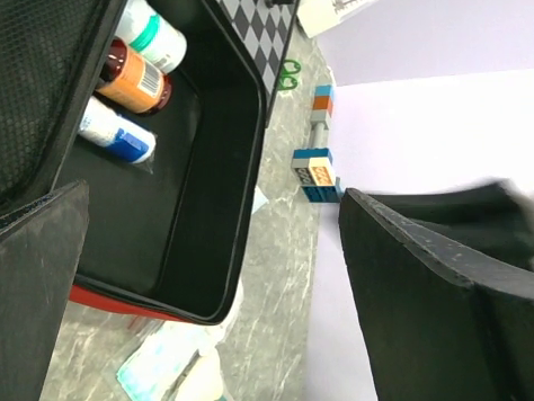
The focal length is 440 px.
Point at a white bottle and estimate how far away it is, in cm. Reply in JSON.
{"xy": [143, 28], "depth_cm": 35.4}
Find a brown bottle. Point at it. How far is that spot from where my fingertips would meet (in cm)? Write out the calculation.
Where the fingertips would meet: at (212, 196), depth ≈ 14.9 cm
Brown bottle: at (133, 83), depth ≈ 34.1 cm
Ahead = object depth − fingertip depth = 34.1 − 14.9 = 19.2 cm
Right of the fingertips ≈ -6.9 cm
Down from the fingertips ≈ -6.4 cm
Total distance = √(ahead² + right² + down²) = √(19.2² + (-6.9)² + (-6.4)²) = 21.4 cm
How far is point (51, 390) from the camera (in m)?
0.321
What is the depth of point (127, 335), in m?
0.395
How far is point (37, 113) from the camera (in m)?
0.217
